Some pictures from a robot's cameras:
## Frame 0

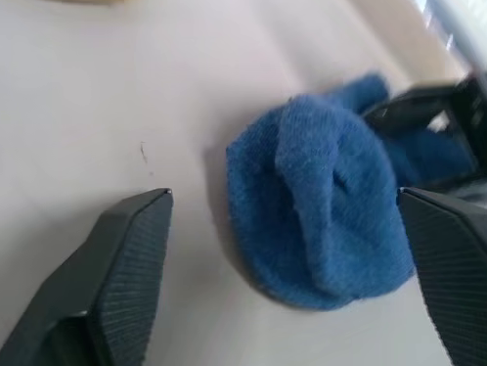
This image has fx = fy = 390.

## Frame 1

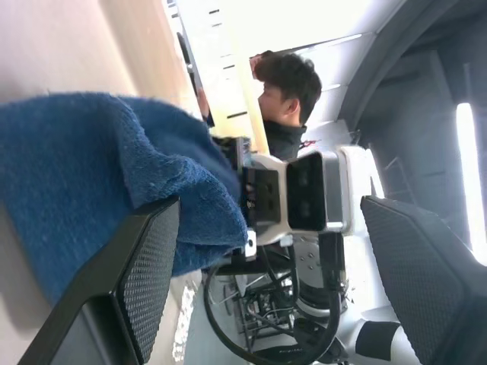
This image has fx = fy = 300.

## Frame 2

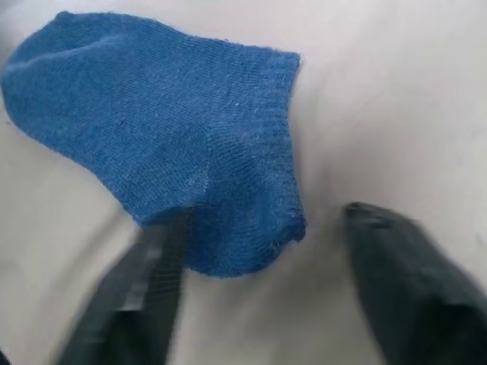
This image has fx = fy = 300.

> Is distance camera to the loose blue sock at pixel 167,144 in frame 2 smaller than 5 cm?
no
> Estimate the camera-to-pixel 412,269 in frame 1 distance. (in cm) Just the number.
7.1
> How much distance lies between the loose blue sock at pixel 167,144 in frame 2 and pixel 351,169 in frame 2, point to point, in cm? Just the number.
6.8
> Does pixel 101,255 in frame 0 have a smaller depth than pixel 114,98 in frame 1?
yes
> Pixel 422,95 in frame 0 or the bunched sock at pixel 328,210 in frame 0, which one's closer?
bunched sock at pixel 328,210 in frame 0
